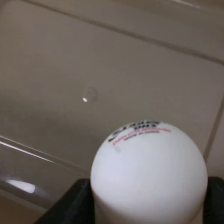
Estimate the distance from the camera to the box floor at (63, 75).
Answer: 23.1 centimeters
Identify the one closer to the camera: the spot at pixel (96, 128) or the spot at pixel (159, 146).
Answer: the spot at pixel (159, 146)
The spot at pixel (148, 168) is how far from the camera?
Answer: 9.6 centimeters
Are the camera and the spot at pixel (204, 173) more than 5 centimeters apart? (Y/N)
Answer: Y
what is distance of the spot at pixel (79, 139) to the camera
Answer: 22.0 centimeters
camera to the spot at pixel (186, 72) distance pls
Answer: 21.5 centimeters
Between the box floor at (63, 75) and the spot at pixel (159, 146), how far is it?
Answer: 14.5 centimeters
